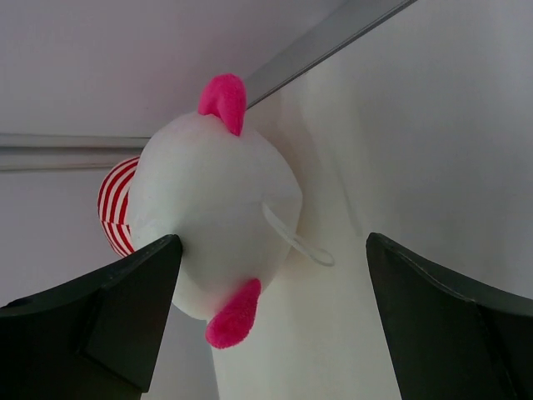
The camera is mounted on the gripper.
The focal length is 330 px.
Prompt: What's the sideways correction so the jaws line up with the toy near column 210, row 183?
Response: Left 28 mm.

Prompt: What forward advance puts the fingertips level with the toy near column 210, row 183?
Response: Approx. 16 mm.

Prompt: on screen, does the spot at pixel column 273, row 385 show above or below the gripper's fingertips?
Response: Below.

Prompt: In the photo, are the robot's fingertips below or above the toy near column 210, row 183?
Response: Below.

